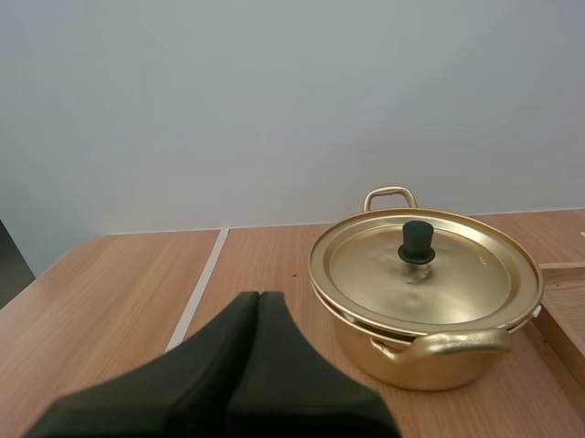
Q: What's the distance to the table seen at (119, 283) from the camera position? A rough figure will do. Don't use digits.
A: four hundred thirteen millimetres
Q: what depth is the spot at (376, 288) at
A rough figure will do. Don't use digits.
A: two hundred fifty-three millimetres
Q: How far is the spot at (376, 288) located from the spot at (500, 410)? A rough figure will do. Don't use digits.
A: one hundred sixteen millimetres
Q: Give the depth of the spot at (74, 93) relative to the camera. A rough figure will do. Don't use digits.
A: four hundred twenty-six millimetres
Q: What depth would a depth sensor at the camera report for the spot at (500, 410)? A rough figure will do. Don't use digits.
A: two hundred forty millimetres
Q: Could you tell me how far apart the spot at (37, 208) and the table seen at (119, 283) really are? A rough figure will do. Don't use digits.
A: two hundred sixteen millimetres
Q: The spot at (495, 221) is how far from the spot at (535, 15)? A rough figure will do. Don't use digits.
A: two hundred thirty-six millimetres
Q: What distance separates the spot at (17, 85) from the spot at (74, 93)? A rough figure will do. Don't use digits.
A: sixty-seven millimetres
